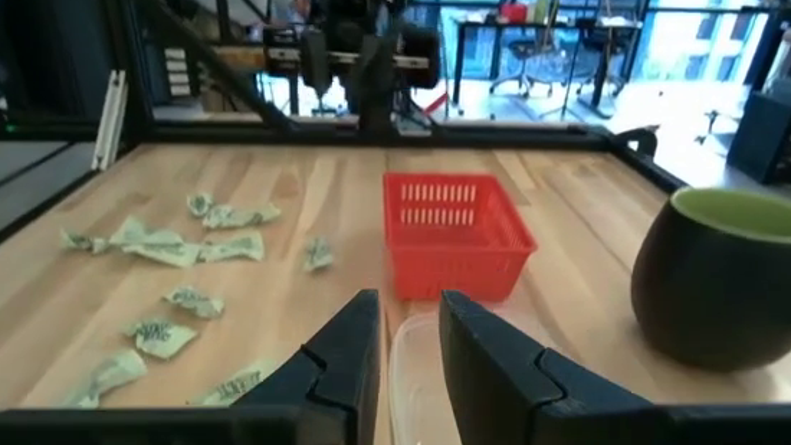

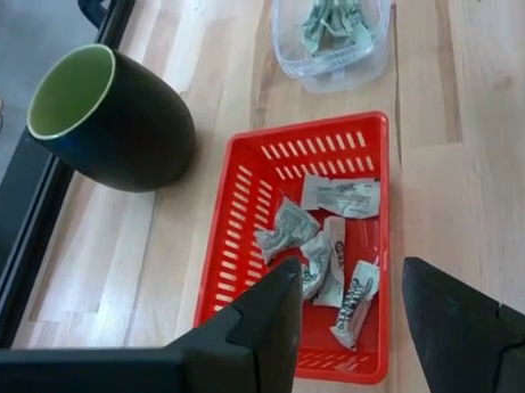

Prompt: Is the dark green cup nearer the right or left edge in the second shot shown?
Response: Left

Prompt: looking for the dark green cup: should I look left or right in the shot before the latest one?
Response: Right

